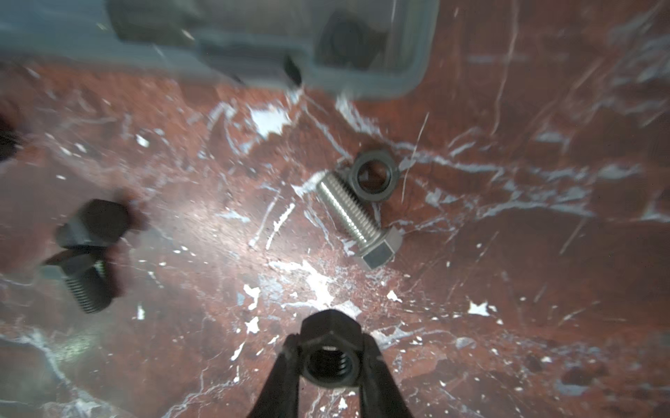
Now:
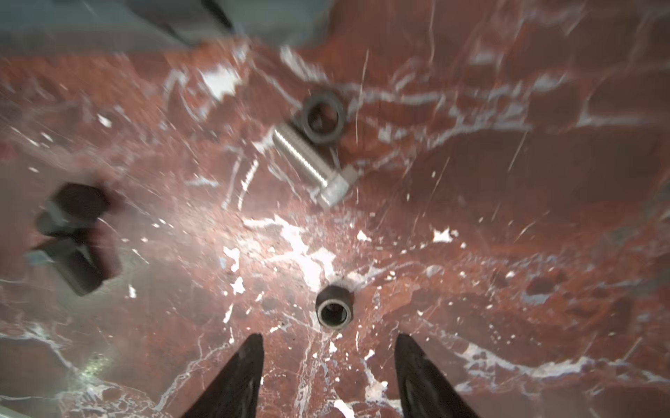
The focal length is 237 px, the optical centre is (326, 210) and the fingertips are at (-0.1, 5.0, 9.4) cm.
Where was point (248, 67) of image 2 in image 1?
[300, 110]
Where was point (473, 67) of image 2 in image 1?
[538, 145]
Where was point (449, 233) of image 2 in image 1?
[486, 307]
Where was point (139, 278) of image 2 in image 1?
[150, 301]
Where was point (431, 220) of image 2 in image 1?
[469, 291]
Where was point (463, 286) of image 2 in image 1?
[494, 364]
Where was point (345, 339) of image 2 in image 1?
[358, 398]
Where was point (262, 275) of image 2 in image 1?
[279, 318]
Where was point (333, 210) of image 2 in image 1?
[369, 268]
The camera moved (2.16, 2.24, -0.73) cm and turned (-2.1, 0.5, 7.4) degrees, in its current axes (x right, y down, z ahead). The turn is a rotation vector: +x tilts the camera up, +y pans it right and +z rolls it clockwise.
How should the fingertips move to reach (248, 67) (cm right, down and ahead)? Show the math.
Same point in image 1: (300, 110)
Lens distortion: small
With the camera's turn undone = (300, 110) rotated by (2.1, -0.5, -7.4) degrees = (284, 104)
Disparity in y = 104 - 67 = 37 px
Pixels from centre = 104 - 210 = -106 px
Depth = (focal length * move down - pixels from centre * move ahead) / disparity = (237 * 2.24 - (-106) * (-0.73)) / 37 = (530.88 - 77.38) / 37 = 453.5 / 37 = 12.3 cm
Right of the camera ~ -4.0 cm
Down from the camera ~ -7.0 cm
Offset = (right, down, depth) - fingertips = (-4.0, -7.0, 12.3) - (-0.1, 5.0, 9.4) = (-3.9, -12.0, 2.9) cm
Between the fingers? no
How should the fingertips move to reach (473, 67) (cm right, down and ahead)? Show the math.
Same point in image 1: (538, 145)
Lens distortion: small
With the camera's turn undone = (538, 145) rotated by (2.1, -0.5, -7.4) degrees = (526, 109)
Disparity in x = 526 - 473 = 53 px
Pixels from centre = 526 - 326 = 200 px
Depth = (focal length * move right - pixels from centre * move ahead) / disparity = (237 * 2.16 - 200 * (-0.73)) / 53 = (511.92 - (-146)) / 53 = 657.92 / 53 = 12.4 cm
Right of the camera ~ 7.8 cm
Down from the camera ~ -7.1 cm
Offset = (right, down, depth) - fingertips = (7.8, -7.1, 12.4) - (-0.1, 5.0, 9.4) = (7.9, -12.1, 3.0) cm
Between the fingers? no
